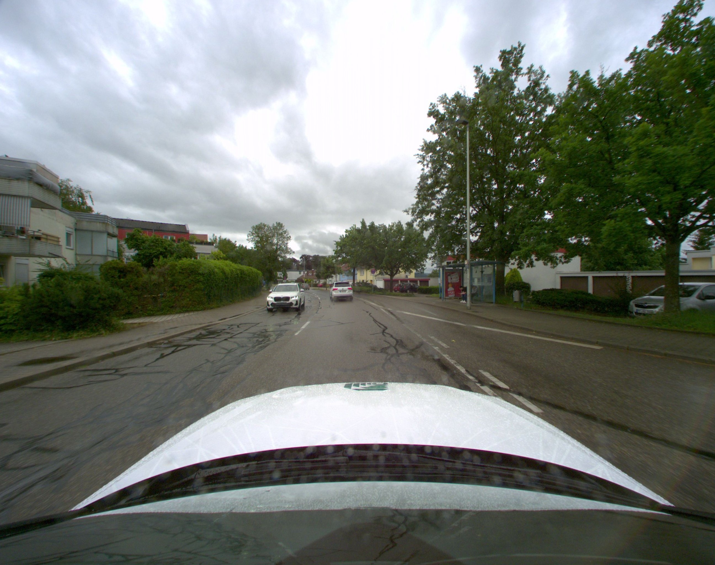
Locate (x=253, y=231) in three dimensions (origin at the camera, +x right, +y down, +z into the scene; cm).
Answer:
(-1887, -855, 4644)

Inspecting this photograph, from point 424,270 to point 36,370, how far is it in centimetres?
3549

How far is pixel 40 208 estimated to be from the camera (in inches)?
579

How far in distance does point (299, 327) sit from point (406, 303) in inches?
396

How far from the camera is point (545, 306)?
1430cm

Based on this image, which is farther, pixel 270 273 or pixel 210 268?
pixel 270 273

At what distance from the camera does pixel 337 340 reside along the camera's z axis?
23.4 feet

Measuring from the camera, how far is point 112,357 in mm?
6034

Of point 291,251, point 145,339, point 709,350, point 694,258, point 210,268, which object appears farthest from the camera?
point 291,251

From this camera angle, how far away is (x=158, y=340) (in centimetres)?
761

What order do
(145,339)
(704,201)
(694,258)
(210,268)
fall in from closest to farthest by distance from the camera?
1. (704,201)
2. (145,339)
3. (210,268)
4. (694,258)

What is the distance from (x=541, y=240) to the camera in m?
9.91

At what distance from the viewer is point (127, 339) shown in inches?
306

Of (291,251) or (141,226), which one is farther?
(291,251)

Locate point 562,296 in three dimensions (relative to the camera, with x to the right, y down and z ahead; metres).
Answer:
(9.99, 0.79, 13.40)

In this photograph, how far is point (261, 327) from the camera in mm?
9998

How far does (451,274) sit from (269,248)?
1399 inches

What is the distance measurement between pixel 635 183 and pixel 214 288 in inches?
741

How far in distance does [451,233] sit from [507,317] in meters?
9.56

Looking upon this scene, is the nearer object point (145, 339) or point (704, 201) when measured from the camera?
point (704, 201)

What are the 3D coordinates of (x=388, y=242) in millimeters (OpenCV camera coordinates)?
(3137, -4499, 31978)

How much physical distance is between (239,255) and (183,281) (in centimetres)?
4179

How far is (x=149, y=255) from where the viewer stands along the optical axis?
2644 cm
